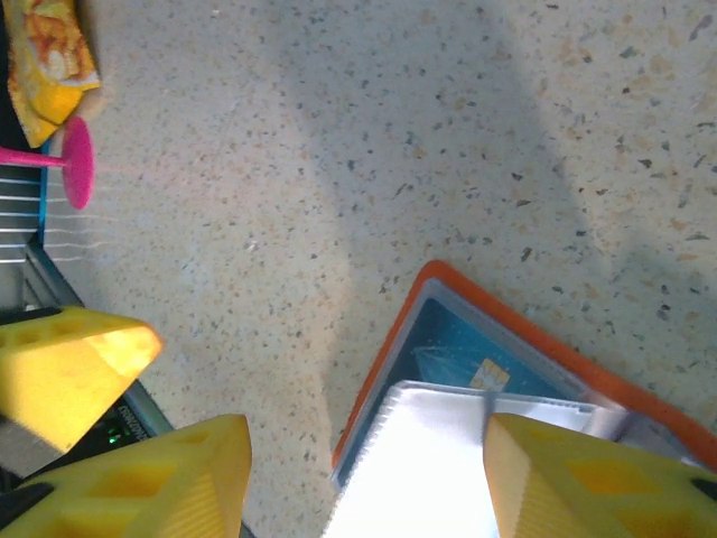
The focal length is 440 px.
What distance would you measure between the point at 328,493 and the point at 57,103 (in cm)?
35.5

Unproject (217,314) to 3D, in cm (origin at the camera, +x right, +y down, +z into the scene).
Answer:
(-7.5, 2.2, 23.2)

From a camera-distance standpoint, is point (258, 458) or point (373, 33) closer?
point (373, 33)

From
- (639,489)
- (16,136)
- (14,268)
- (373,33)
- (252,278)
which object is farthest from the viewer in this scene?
(14,268)

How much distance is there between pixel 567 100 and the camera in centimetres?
11.3

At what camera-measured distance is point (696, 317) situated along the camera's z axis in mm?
99

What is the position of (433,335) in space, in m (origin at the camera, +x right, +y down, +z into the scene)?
(0.022, 0.019, 0.134)

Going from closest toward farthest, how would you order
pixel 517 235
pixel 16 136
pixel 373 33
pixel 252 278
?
pixel 517 235, pixel 373 33, pixel 252 278, pixel 16 136

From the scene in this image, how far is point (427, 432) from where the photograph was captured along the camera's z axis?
92 mm

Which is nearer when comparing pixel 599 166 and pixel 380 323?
pixel 599 166

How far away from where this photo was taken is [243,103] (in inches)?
8.09

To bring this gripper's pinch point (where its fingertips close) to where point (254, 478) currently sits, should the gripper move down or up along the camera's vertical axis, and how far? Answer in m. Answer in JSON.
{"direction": "down", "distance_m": 0.068}

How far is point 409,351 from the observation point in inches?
5.55

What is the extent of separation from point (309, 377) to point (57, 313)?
0.331 ft

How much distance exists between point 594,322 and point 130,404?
301 mm

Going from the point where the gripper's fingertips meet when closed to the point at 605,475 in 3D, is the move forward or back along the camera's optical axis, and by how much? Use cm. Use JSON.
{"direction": "back", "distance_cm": 2.2}

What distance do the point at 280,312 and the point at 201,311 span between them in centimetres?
7.0

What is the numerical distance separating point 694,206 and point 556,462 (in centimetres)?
6.9

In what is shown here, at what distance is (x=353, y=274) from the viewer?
0.547ft

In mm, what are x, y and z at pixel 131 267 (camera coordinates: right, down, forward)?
(-158, -4, 302)

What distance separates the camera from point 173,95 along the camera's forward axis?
250 millimetres

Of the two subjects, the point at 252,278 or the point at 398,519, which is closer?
the point at 398,519

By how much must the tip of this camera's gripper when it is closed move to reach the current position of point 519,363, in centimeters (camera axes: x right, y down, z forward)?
(4.0, -1.1, 2.2)

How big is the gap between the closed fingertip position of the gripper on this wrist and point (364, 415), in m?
0.068

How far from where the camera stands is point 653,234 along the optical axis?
103 millimetres

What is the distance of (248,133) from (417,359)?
133mm

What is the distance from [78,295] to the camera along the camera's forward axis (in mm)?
384
